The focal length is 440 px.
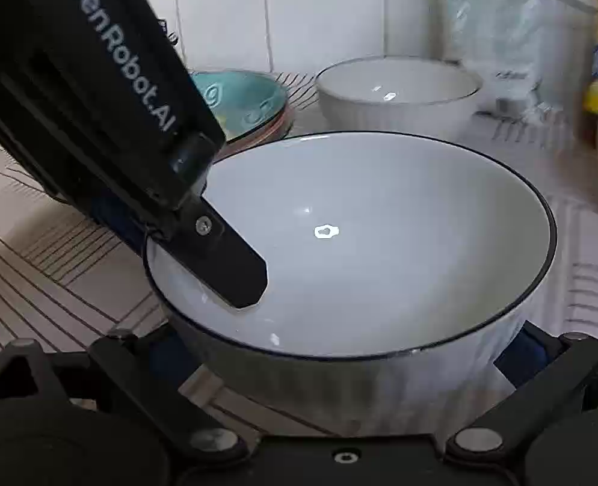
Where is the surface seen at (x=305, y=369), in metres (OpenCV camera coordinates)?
(0.001, 0.023, 0.081)

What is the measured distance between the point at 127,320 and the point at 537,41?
380 millimetres

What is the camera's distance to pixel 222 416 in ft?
0.56

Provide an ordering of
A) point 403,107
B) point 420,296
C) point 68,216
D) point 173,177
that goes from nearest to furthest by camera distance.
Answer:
point 173,177 → point 420,296 → point 403,107 → point 68,216

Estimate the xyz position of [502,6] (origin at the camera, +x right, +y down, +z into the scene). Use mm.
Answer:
(173, -204, 319)

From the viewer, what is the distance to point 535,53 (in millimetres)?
325

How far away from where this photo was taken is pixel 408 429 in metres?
0.15

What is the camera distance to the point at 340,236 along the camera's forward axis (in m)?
0.17

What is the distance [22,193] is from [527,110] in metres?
0.47

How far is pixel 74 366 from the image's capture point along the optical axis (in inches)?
3.28

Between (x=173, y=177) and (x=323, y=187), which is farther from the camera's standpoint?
(x=323, y=187)

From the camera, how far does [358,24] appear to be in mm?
444

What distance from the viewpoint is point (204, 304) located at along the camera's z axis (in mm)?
133

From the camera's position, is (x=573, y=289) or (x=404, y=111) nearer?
(x=573, y=289)

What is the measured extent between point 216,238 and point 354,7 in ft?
1.34

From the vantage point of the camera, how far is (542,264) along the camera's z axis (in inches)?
3.86

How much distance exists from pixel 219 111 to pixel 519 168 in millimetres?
253
